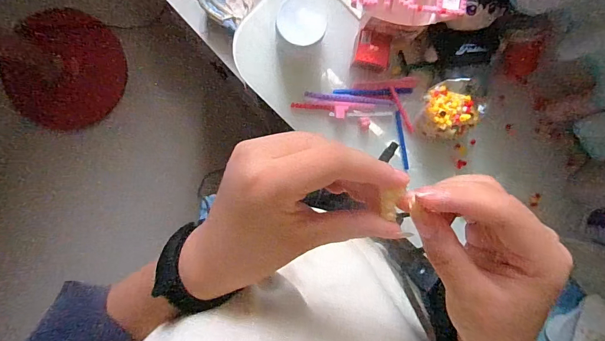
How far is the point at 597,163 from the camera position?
1.869 feet

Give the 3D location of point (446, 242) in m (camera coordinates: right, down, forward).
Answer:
(0.080, 0.040, 0.202)

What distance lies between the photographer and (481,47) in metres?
0.575

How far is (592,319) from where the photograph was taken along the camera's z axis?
593 millimetres

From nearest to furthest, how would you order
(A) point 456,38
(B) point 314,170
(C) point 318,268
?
(B) point 314,170 < (C) point 318,268 < (A) point 456,38

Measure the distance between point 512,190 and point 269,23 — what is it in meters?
0.523

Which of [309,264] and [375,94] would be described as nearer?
[309,264]

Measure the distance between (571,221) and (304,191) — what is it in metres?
0.631

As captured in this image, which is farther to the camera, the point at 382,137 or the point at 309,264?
the point at 382,137

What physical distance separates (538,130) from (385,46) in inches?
11.62

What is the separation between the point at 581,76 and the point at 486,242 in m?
0.504

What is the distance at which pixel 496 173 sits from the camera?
0.661 meters

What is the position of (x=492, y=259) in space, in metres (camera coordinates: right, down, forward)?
(0.103, 0.049, 0.196)

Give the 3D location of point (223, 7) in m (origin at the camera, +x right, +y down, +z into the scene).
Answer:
(-0.159, -0.328, 0.728)

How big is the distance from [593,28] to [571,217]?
0.995ft

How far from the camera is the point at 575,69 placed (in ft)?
1.776

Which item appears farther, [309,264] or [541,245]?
[309,264]

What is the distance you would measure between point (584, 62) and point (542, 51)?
0.058 m

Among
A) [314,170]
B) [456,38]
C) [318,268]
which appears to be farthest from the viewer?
[456,38]

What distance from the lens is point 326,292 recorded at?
0.322m

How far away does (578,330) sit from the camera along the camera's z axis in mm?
588

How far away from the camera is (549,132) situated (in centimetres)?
60.0

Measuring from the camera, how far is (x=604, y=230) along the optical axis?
0.583 meters
